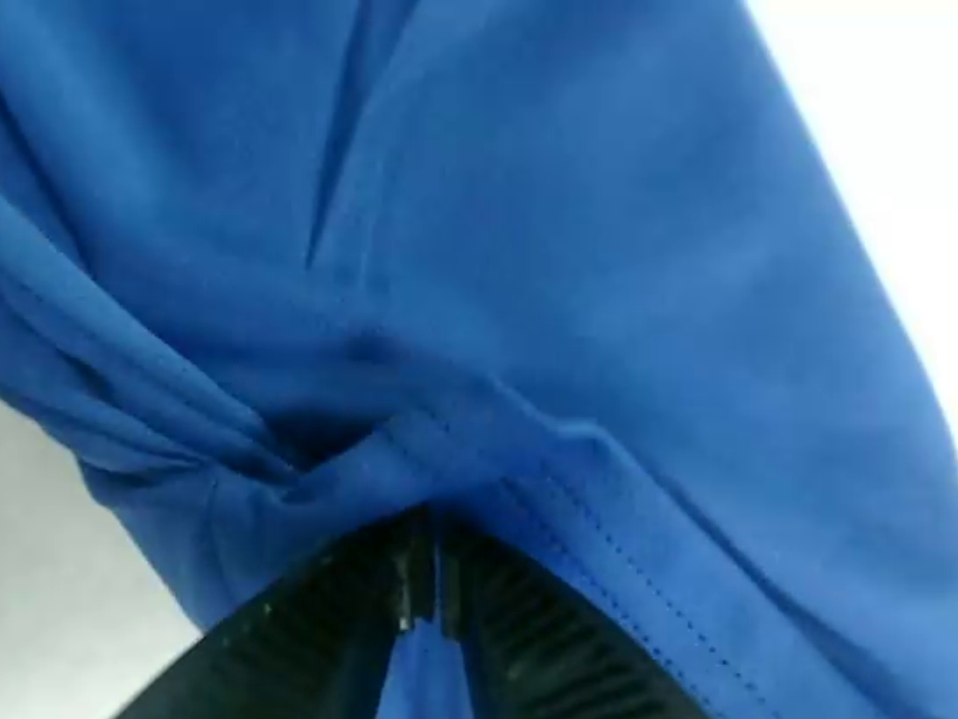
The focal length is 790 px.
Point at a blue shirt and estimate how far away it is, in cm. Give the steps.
Position in the image: (474, 263)
Opposite edges: (34, 420), (943, 420)
Size in the image = 943 - 34 = 909 px
True size ~ 15.0 cm
Depth = focal length * true size / size in the image = 790 * 15.0 / 909 = 13.0 cm
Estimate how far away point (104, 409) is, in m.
0.12
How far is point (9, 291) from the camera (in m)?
0.12
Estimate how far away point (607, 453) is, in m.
0.13
